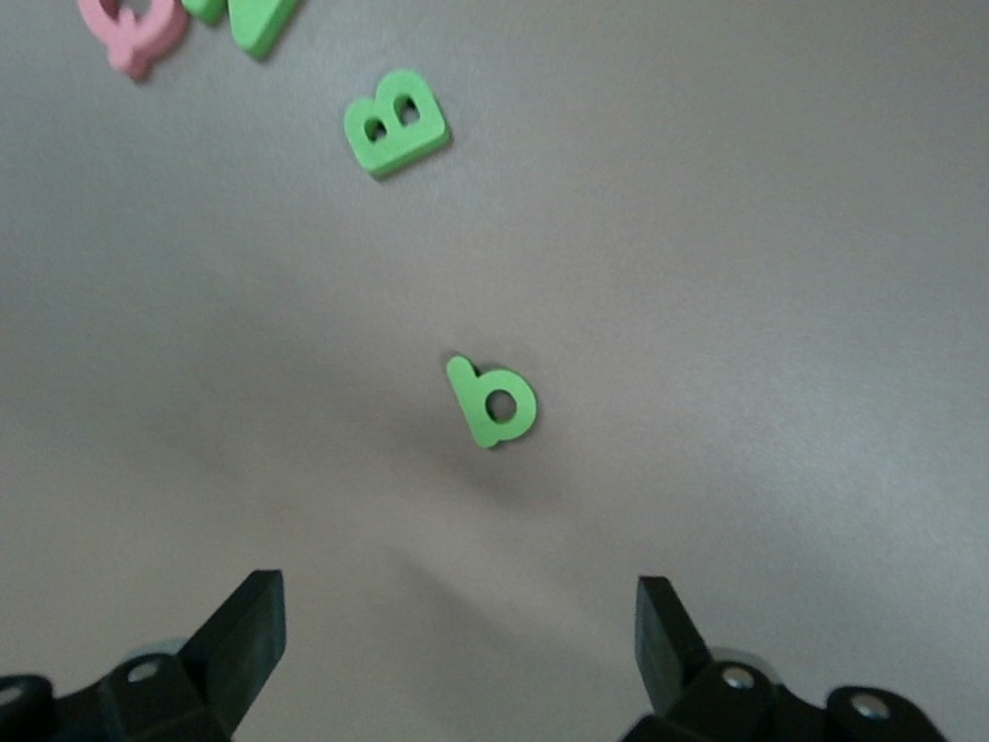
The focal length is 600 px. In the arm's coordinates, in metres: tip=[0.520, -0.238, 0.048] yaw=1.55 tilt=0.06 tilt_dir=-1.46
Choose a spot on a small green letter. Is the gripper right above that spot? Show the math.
Small green letter: pixel (472, 387)
Where the gripper would land: (478, 537)
Offset right in the image: about 0.000 m
Offset up in the image: about 0.055 m
Image right, in the arm's axes = (cos(yaw), sin(yaw)) = (cos(1.55), sin(1.55)) = (0.021, 1.000)
Image up, in the arm's axes = (-sin(yaw), cos(yaw)) = (-1.000, 0.021)
Move = offset right * image right + offset up * image up = 0.000 * (0.021, 1.000) + 0.055 * (-1.000, 0.021) = (-0.055, 0.001) m
Target = tip + move = (0.520, -0.238) + (-0.055, 0.001) = (0.465, -0.237) m
Length of the move = sqrt((-0.055)^2 + 0.001^2) = 0.055 m
Lined up (within 0.02 m)? 0.055 >= 0.02, so no
